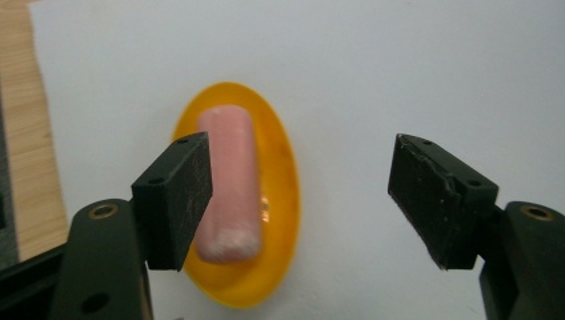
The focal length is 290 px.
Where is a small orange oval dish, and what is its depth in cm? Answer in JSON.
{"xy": [237, 283], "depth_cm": 14.9}
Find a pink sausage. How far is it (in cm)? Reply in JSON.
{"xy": [228, 232], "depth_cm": 14.4}
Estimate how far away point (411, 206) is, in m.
0.096
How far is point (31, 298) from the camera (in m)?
0.061
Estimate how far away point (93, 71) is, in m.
0.245
